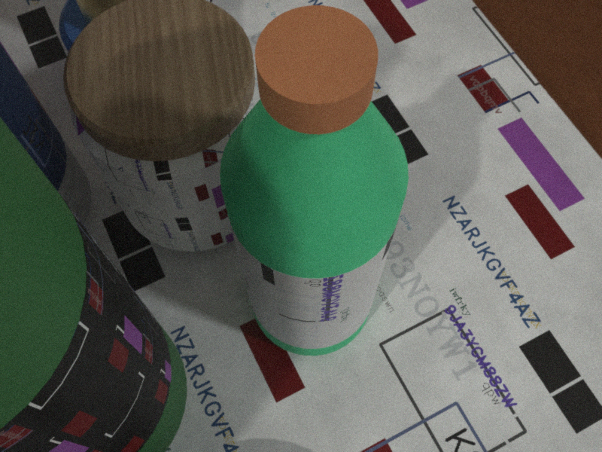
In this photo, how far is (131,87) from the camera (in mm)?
253

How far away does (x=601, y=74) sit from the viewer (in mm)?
1532

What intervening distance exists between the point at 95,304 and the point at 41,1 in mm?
310

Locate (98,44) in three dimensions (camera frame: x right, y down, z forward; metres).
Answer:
(-0.083, -0.074, 0.262)

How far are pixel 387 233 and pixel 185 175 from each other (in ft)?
0.31

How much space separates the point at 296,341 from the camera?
0.29m

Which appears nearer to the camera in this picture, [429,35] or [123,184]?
[123,184]

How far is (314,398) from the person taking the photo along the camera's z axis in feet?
1.00

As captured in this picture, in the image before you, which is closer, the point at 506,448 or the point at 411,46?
the point at 506,448

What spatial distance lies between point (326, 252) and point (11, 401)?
94 millimetres

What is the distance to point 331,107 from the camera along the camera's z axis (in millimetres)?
150

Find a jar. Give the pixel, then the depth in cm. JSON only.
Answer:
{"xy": [163, 112], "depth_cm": 24.8}

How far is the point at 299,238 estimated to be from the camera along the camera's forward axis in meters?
0.19

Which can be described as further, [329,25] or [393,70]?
[393,70]

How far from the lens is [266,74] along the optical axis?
0.498 feet

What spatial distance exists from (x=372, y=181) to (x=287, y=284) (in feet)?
0.18

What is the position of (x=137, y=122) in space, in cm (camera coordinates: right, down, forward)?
(-6.3, -4.0, 24.6)

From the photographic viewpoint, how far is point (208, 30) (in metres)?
0.26
